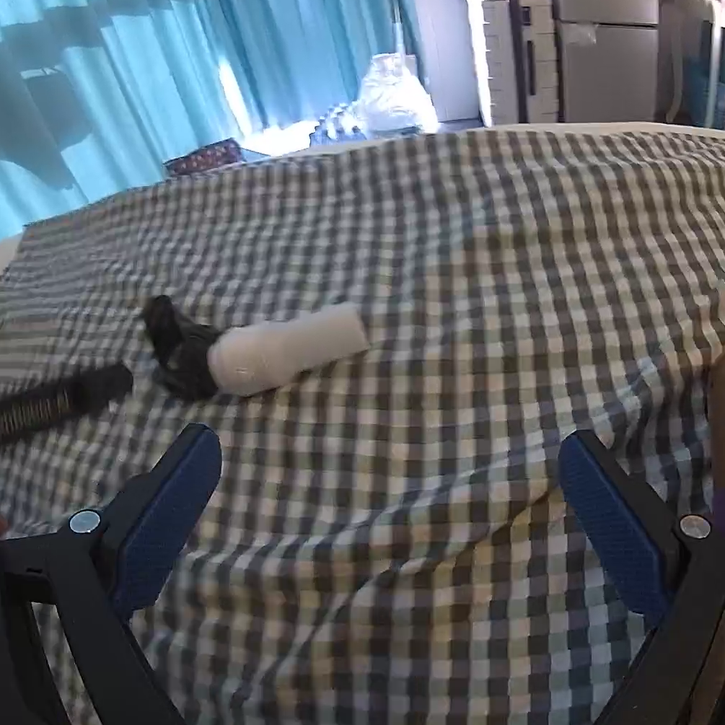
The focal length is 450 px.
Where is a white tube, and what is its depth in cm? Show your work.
Location: (261, 357)
Endpoints: (279, 322), (295, 376)
Apparent size = sqrt((295 - 279)^2 + (376 - 322)^2) = 56 px
Actual size ≈ 3.4 cm
Depth = focal length * actual size / apparent size = 450 * 3.4 / 56 = 27.3 cm
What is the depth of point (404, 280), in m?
0.318
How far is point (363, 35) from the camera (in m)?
1.751
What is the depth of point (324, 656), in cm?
15.9
